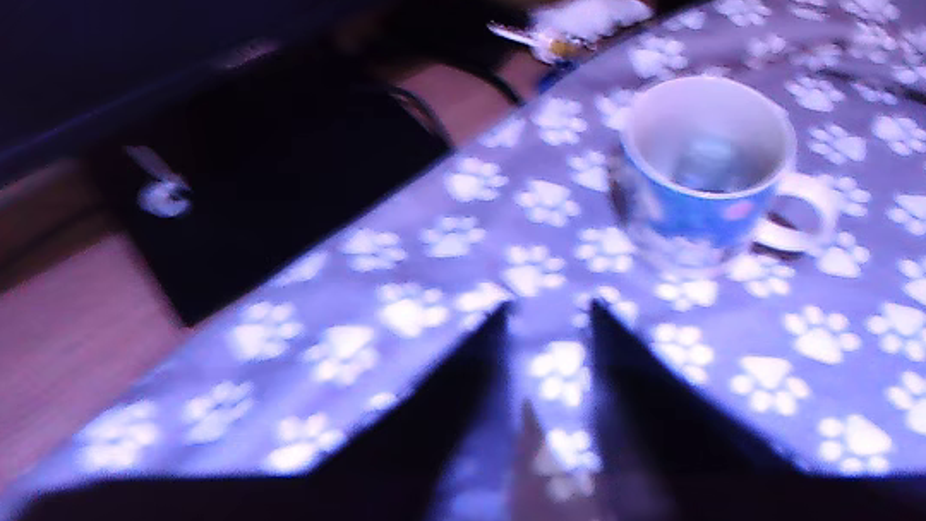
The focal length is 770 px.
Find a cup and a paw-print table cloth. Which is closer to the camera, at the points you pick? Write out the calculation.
Cup: pixel (707, 158), depth ≈ 43.1 cm
Paw-print table cloth: pixel (897, 350), depth ≈ 38.7 cm
Comparison: 38.7 < 43.1
Closer to the camera: paw-print table cloth
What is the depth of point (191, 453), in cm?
34.7
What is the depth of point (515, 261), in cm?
42.4
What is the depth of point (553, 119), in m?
0.485
